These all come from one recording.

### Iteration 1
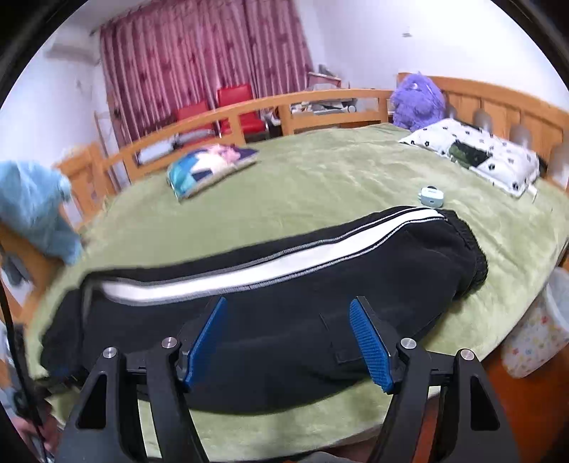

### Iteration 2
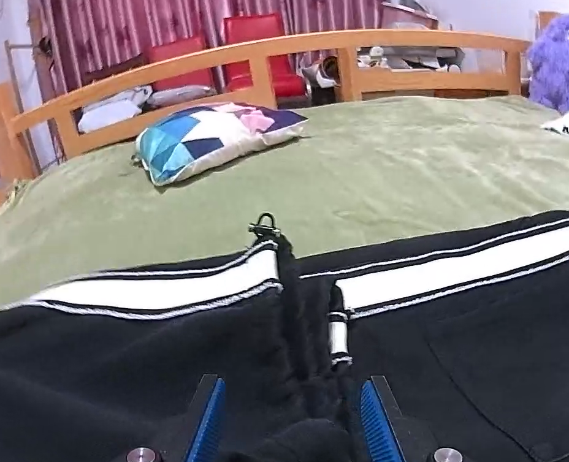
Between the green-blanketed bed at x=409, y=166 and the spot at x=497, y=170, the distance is 15.5 cm.
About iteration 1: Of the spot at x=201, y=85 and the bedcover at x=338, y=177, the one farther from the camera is the spot at x=201, y=85.
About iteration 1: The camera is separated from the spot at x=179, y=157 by 104.5 cm.
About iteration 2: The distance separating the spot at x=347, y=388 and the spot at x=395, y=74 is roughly 118.7 cm.
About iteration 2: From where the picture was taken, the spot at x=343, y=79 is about 114.3 cm away.
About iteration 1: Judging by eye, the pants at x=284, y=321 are 26.1 cm from the camera.
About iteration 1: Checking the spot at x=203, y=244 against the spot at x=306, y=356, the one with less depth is the spot at x=306, y=356.
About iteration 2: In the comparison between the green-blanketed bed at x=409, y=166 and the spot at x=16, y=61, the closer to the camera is the green-blanketed bed at x=409, y=166.
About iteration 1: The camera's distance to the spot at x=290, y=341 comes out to 21.8 cm.
